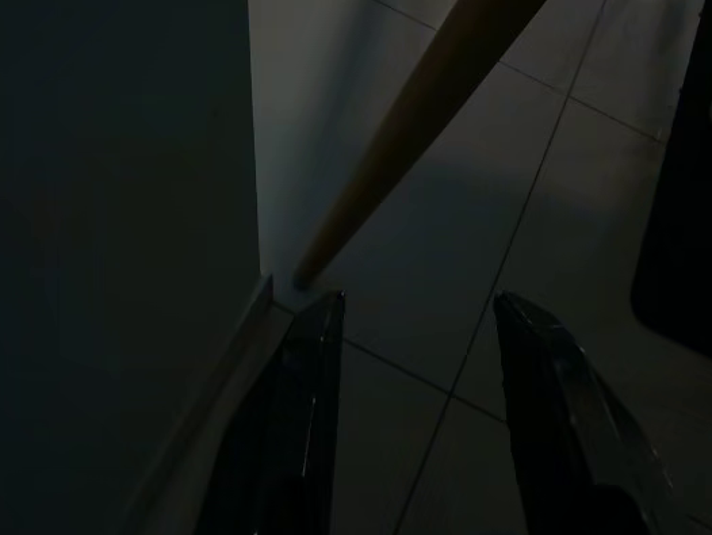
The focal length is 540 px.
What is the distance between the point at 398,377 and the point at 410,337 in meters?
0.060

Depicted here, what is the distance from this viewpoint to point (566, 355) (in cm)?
8.2

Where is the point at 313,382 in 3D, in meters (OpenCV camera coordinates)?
(-0.006, 0.017, 0.080)

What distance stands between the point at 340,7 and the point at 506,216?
0.486 m

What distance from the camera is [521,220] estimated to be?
2.882 ft

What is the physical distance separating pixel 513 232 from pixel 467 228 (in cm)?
7.7

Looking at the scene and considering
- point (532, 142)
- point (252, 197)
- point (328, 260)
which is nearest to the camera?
point (252, 197)

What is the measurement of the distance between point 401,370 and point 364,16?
0.637 metres

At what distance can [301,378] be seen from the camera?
0.080 meters

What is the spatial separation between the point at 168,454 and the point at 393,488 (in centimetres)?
28.3

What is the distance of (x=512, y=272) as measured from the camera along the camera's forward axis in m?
0.845

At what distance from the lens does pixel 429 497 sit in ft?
2.333

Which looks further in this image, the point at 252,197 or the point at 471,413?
the point at 471,413

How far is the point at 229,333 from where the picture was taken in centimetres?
63.1

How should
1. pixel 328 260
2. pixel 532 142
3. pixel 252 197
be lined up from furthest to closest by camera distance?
1. pixel 532 142
2. pixel 328 260
3. pixel 252 197

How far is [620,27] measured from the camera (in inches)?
41.17

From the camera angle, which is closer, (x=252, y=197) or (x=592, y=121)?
(x=252, y=197)

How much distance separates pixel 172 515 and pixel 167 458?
0.096m

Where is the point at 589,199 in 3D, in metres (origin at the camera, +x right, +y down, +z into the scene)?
(0.401, -0.116, 0.907)

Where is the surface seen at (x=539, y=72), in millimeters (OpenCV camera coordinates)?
(345, -366, 988)

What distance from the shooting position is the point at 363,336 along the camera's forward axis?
77.7 centimetres

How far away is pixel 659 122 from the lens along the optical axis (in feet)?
3.219
